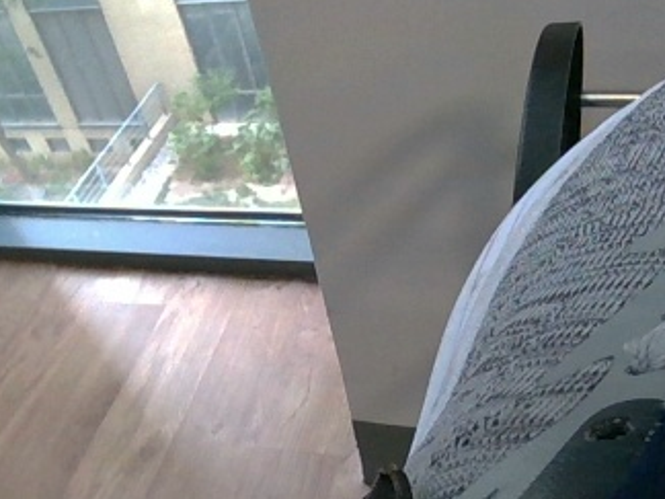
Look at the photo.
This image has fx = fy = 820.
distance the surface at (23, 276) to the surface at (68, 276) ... 0.3 feet
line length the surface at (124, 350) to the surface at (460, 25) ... 2.9 feet
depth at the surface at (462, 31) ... 1.8 feet
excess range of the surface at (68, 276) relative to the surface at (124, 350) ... 0.6 feet
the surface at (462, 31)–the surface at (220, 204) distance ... 3.2 feet
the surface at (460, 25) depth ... 1.8 feet
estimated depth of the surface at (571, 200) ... 0.5 feet
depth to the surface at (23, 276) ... 4.9 feet
